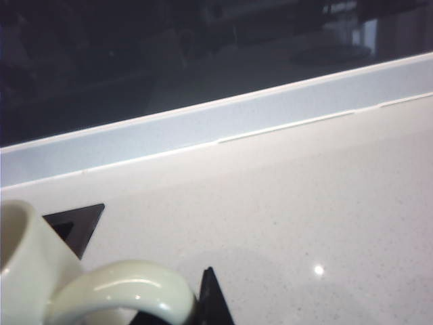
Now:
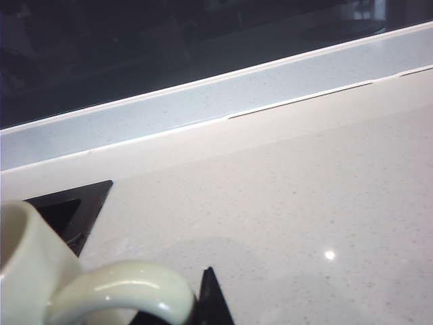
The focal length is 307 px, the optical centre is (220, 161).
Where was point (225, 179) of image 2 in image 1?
[213, 205]
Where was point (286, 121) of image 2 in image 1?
[273, 148]
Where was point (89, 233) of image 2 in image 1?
[81, 257]
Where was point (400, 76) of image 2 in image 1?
[380, 107]
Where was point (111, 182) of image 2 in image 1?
[103, 205]
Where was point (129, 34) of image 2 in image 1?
[125, 61]
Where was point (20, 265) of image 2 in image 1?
on the gripper
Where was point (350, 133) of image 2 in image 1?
[331, 162]
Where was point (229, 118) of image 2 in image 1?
[218, 142]
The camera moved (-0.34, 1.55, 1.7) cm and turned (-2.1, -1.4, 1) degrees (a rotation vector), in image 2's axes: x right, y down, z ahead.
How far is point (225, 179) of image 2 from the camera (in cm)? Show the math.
Match in image 1: (213, 205)
Lens distortion: small
Without the rotation = (213, 205) rotated by (2.1, 1.4, -1) degrees = (221, 194)
Disparity in y = 194 - 179 = 15 px
Pixels from centre = 194 - 161 = 33 px
Depth = (focal length · move down - pixels from centre · move ahead) / disparity = (307 · 1.55 - 33 · 1.7) / 15 = (475.85 - 56.1) / 15 = 419.75 / 15 = 28.0 cm
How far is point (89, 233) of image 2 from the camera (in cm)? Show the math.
Match in image 1: (81, 257)
Lens distortion: small
Without the rotation = (81, 257) rotated by (2.1, 1.4, -1) degrees = (93, 246)
Disparity in y = 246 - 233 = 13 px
Pixels from centre = 246 - 161 = 85 px
Depth = (focal length · move down - pixels from centre · move ahead) / disparity = (307 · 1.55 - 85 · 1.7) / 13 = (475.85 - 144.5) / 13 = 331.35 / 13 = 25.5 cm
